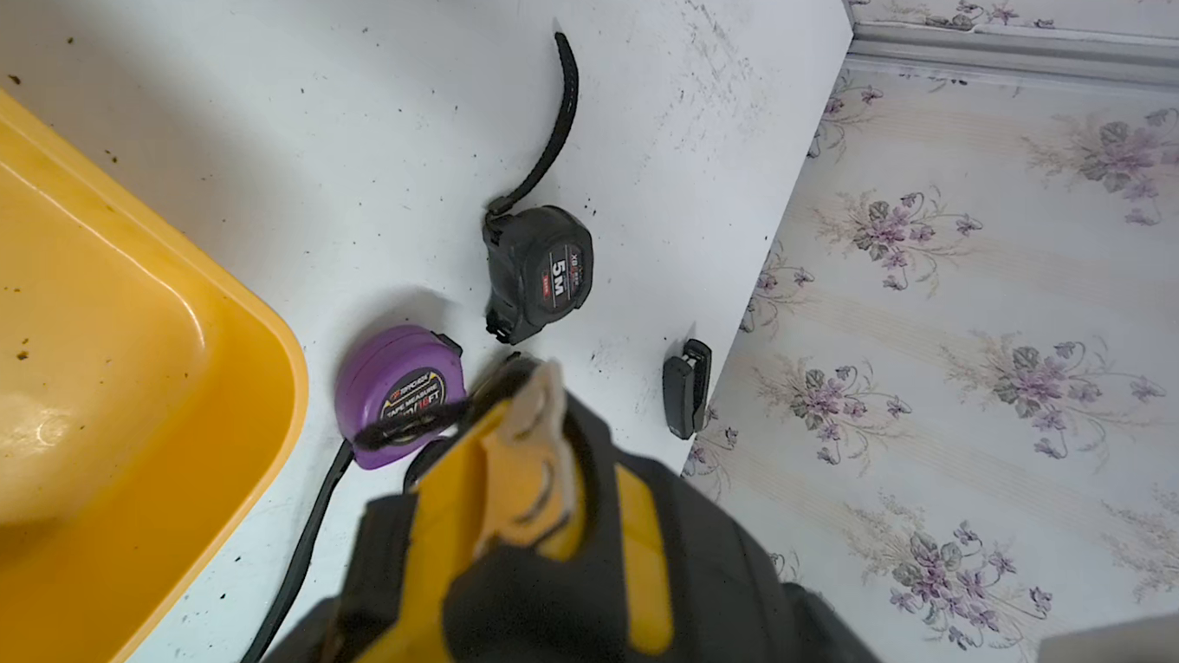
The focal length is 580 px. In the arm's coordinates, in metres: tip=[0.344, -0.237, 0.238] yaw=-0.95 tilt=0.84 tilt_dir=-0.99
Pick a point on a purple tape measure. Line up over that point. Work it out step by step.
Purple tape measure: pixel (394, 392)
Spot straight below the gripper: (208, 292)
Offset right in the picture ≈ 0.074 m
Offset up in the picture ≈ -0.097 m
Picture right, in the arm's axes = (cos(yaw), sin(yaw)) = (cos(-0.95), sin(-0.95)) = (0.582, -0.813)
Picture up, in the arm's axes = (-sin(yaw), cos(yaw)) = (0.813, 0.582)
Move = offset right × picture right + offset up × picture up = 0.074 × (0.582, -0.813) + (-0.097) × (0.813, 0.582) = (-0.036, -0.117) m
Goal = tip + move = (0.344, -0.237) + (-0.036, -0.117) = (0.308, -0.354) m
Distance to move = √((-0.036)² + (-0.117)²) = 0.122 m
Lined up already (within 0.02 m)? 0.122 ≥ 0.02, so no
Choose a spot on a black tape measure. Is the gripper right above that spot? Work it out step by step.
Black tape measure: pixel (544, 269)
Spot straight below the gripper: (208, 292)
Offset right in the picture ≈ 0.177 m
Offset up in the picture ≈ -0.065 m, after correcting for the viewing angle (in raw pixels, the point is above the landing spot)
Picture right, in the arm's axes = (cos(yaw), sin(yaw)) = (cos(-0.95), sin(-0.95)) = (0.582, -0.813)
Picture up, in the arm's axes = (-sin(yaw), cos(yaw)) = (0.813, 0.582)
Move = offset right × picture right + offset up × picture up = 0.177 × (0.582, -0.813) + (-0.065) × (0.813, 0.582) = (0.050, -0.182) m
Goal = tip + move = (0.344, -0.237) + (0.050, -0.182) = (0.394, -0.419) m
Distance to move = √(0.050² + (-0.182)²) = 0.189 m
Lined up (within 0.02 m)? 0.189 ≥ 0.02, so no
